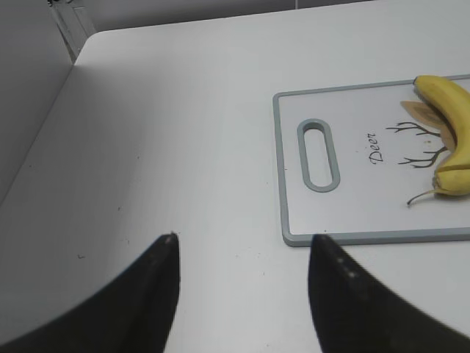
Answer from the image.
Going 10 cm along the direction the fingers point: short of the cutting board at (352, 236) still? Yep.
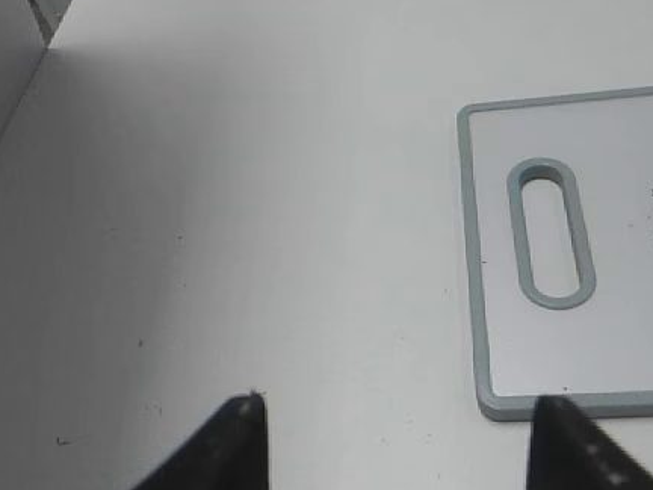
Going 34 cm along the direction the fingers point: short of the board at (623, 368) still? Nope.
